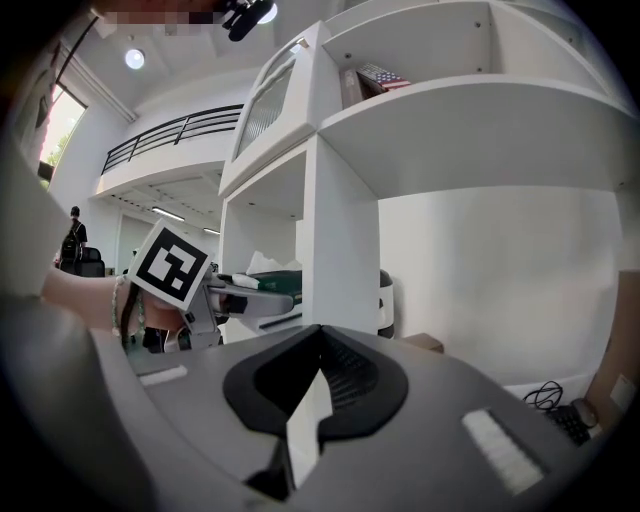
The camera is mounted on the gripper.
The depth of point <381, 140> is 152 mm.
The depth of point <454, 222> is 599 mm.
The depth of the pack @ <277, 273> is 219 mm.
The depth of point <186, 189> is 2480 mm.
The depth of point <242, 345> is 69 mm.
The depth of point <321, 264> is 146 mm.
